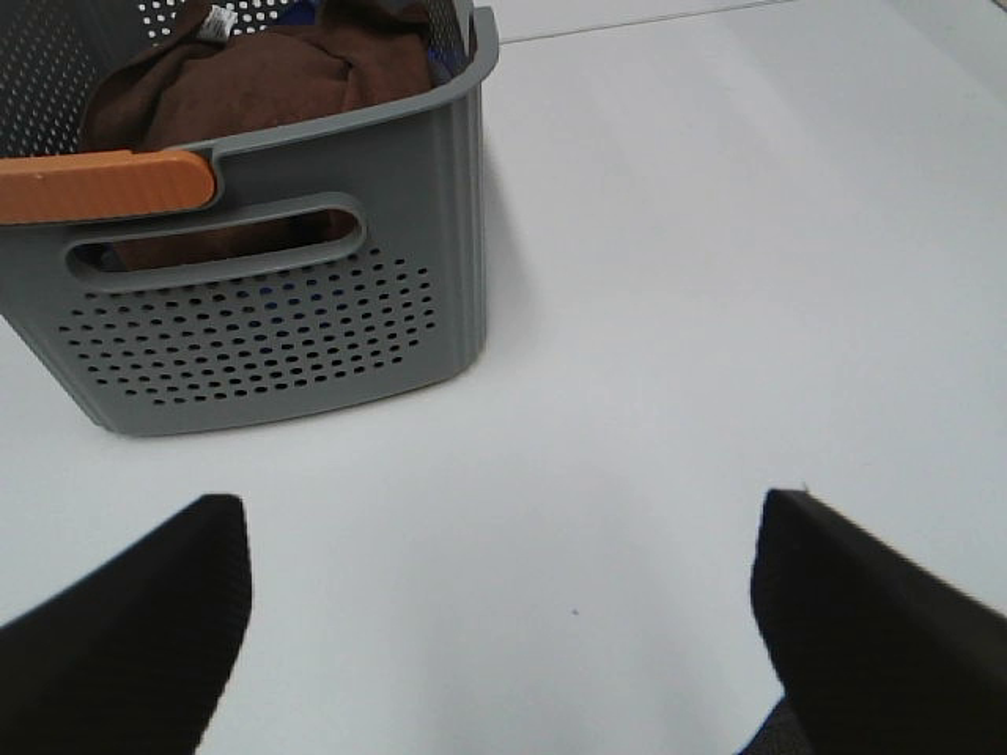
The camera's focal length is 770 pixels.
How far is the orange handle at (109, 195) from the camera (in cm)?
28.7
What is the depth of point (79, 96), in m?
0.525
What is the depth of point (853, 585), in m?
0.093
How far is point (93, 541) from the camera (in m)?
0.395
